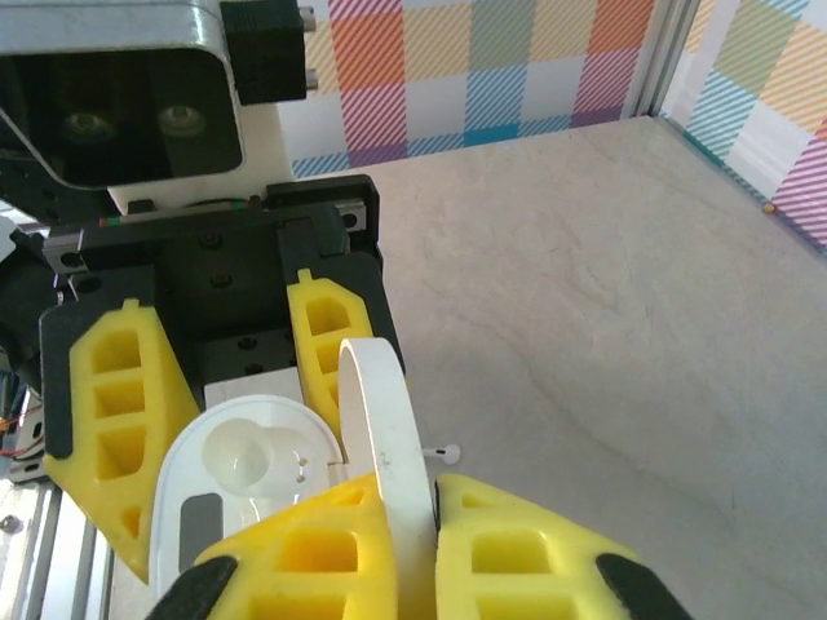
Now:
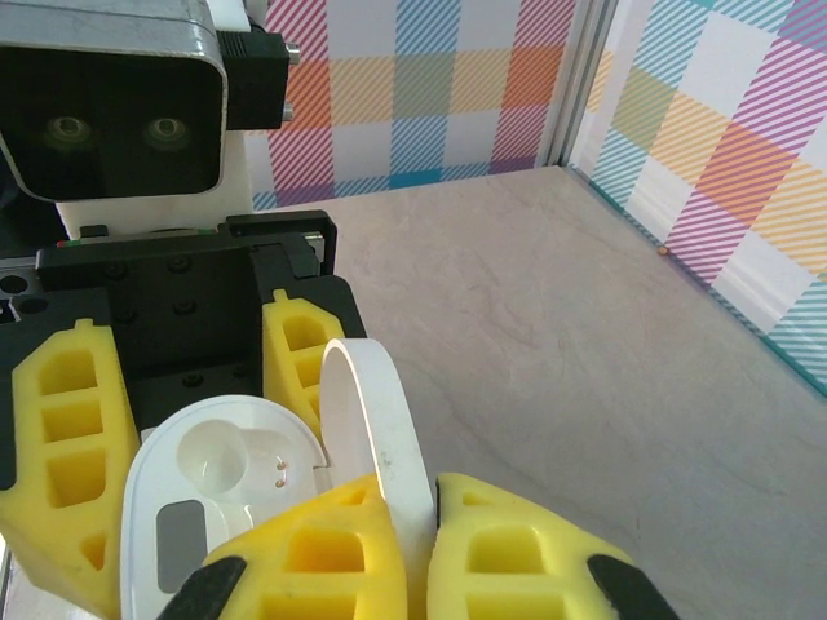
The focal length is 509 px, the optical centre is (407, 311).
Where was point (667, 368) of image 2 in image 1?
[771, 339]
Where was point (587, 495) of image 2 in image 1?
[676, 471]
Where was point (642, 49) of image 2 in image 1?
out of view
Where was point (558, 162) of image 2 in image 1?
[649, 111]
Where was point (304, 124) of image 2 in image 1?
[376, 81]
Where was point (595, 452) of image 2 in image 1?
[685, 426]
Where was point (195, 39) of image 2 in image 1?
moved
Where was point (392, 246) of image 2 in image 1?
[467, 206]
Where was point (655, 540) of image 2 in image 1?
[753, 523]
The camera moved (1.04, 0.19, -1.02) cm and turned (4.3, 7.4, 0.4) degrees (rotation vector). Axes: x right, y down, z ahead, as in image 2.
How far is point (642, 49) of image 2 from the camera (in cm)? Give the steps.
Same point in image 1: out of view, so can't triangulate
Depth: about 65.7 cm
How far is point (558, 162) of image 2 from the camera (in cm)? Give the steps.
Same point in image 1: (649, 111)
Lens distortion: small
Corrected for the turn = (649, 111) rotated by (-4.3, -7.4, -0.4) degrees = (567, 161)
Disparity in x = 567 - 558 = 9 px, too small to triangulate
Depth: about 85.1 cm
